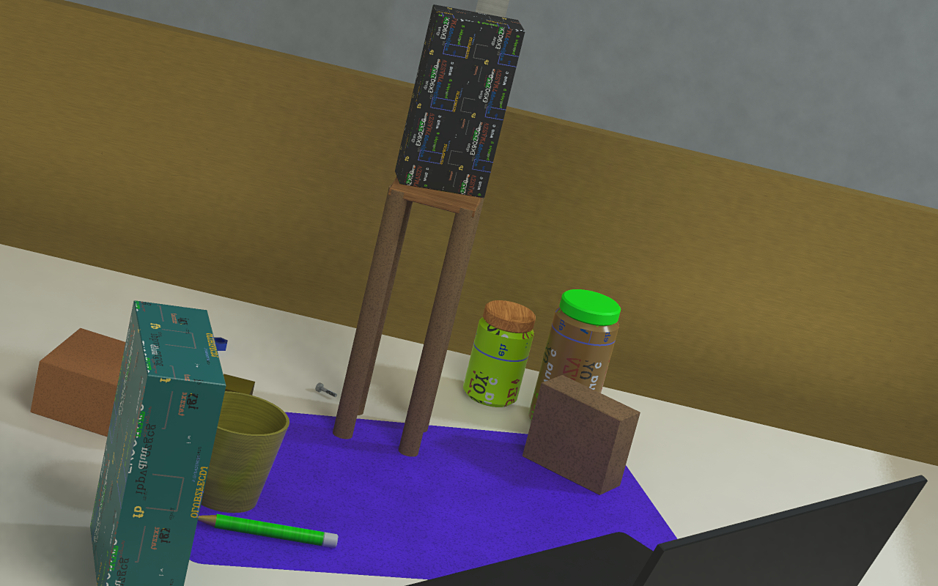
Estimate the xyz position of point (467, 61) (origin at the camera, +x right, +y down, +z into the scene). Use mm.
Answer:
(-2, -221, 2309)

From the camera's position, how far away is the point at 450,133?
7.658 feet

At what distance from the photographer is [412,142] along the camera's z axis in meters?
2.332

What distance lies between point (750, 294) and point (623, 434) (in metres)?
0.397

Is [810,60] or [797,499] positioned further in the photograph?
[810,60]

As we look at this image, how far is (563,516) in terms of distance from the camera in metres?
2.369

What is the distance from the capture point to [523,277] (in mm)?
2765

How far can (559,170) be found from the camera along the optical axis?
107.00 inches

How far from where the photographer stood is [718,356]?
278.3cm

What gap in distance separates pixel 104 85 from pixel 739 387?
0.804 m

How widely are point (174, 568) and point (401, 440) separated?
0.469 meters

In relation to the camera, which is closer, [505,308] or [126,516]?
[126,516]

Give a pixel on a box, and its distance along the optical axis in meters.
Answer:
(157, 447), 1.944 meters

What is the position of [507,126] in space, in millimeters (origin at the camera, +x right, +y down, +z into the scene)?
(43, -187, 2704)

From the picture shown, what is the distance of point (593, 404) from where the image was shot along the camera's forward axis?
242.6cm

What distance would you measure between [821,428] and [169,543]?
1.056 meters

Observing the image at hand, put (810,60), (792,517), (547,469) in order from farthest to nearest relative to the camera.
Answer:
(810,60), (547,469), (792,517)

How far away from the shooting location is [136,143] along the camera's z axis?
2.737 m
